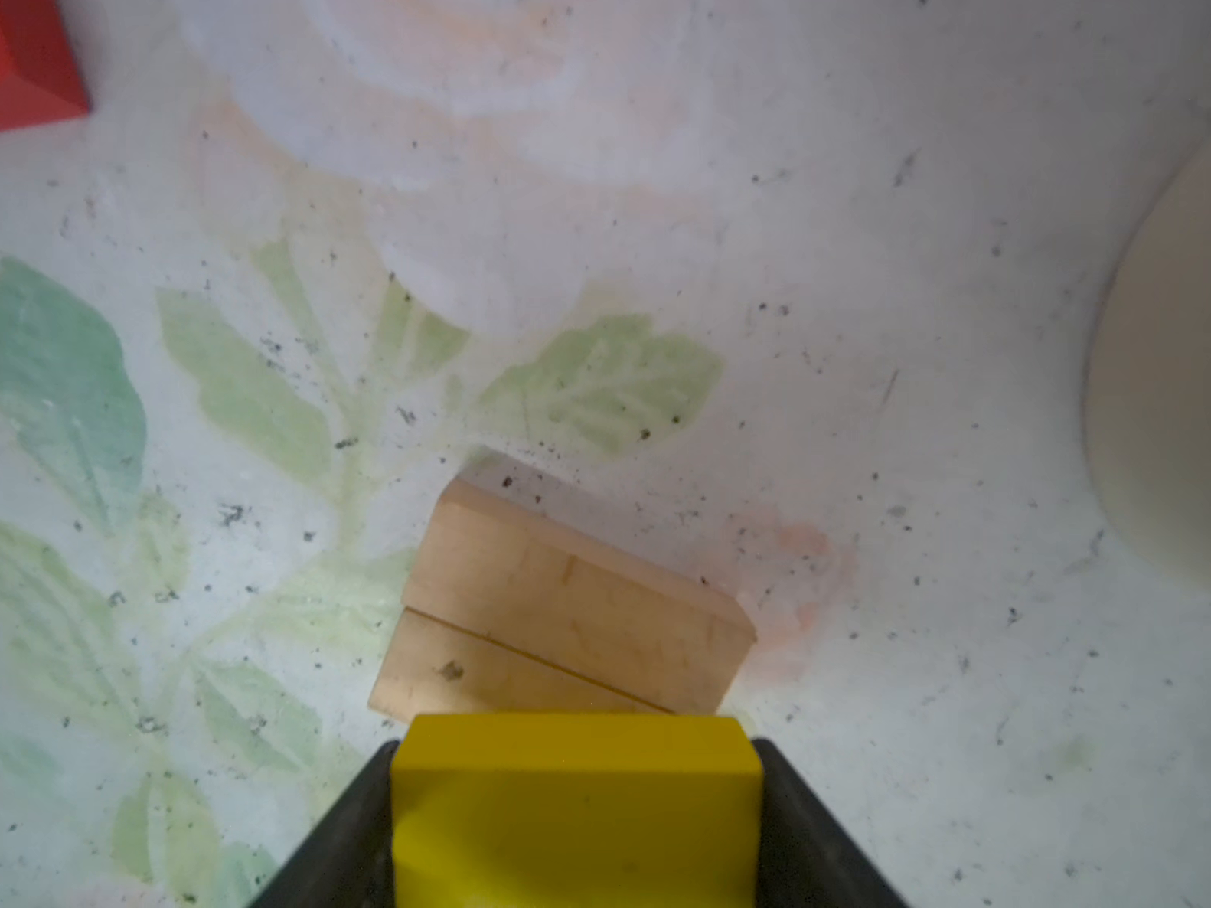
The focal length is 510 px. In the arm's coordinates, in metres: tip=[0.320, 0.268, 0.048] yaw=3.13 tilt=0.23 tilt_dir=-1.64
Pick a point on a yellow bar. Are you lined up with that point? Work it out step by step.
Yellow bar: at (577, 810)
Spot straight below the gripper: (572, 771)
Error right in the image ≈ 0.001 m
Error up in the image ≈ 0.004 m
Image right, in the arm's axes = (cos(yaw), sin(yaw)) = (cos(3.13), sin(3.13)) = (-1.000, 0.012)
Image up, in the arm's axes = (-sin(yaw), cos(yaw)) = (-0.012, -1.000)
Move = error right × image right + error up × image up = 0.001 × (-1.000, 0.012) + 0.004 × (-0.012, -1.000) = (-0.001, -0.004) m
Goal = tip + move = (0.320, 0.268) + (-0.001, -0.004) = (0.319, 0.264) m
Distance to move = √((-0.001)² + (-0.004)²) = 0.004 m
Lined up (within 0.02 m)? 0.004 < 0.02, so yes
